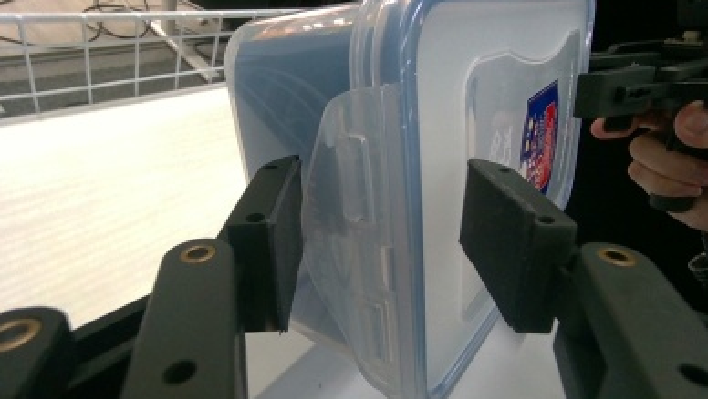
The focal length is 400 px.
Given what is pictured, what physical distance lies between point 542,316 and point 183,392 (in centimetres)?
7.2

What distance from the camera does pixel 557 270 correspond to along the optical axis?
81 millimetres

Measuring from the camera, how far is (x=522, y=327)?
0.285ft

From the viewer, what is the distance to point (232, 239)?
0.082 m

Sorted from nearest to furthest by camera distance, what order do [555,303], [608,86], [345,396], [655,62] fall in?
[555,303], [608,86], [655,62], [345,396]

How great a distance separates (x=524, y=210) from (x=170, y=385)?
2.84 inches

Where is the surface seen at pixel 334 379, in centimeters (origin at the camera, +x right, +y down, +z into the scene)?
(-1.8, 16.8, 36.9)

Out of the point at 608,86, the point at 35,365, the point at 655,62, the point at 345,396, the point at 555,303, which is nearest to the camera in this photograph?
the point at 35,365

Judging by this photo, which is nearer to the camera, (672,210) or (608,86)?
(608,86)

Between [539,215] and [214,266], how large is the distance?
0.065 m

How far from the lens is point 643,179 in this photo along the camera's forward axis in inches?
11.19

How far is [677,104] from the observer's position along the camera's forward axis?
0.226 m

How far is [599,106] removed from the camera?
0.222 m

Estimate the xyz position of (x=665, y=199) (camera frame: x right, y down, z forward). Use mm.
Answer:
(222, 0, 278)

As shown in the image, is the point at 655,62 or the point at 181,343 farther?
the point at 655,62

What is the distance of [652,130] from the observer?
0.901ft

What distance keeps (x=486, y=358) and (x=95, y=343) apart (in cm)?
45.9

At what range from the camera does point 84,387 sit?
0.201ft

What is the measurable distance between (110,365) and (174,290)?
0.60 inches

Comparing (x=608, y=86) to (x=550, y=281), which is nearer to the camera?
(x=550, y=281)

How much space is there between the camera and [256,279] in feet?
0.275

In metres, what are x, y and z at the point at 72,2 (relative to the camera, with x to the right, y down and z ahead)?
(-1.190, -0.833, 1.669)

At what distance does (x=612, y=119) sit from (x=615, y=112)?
59mm
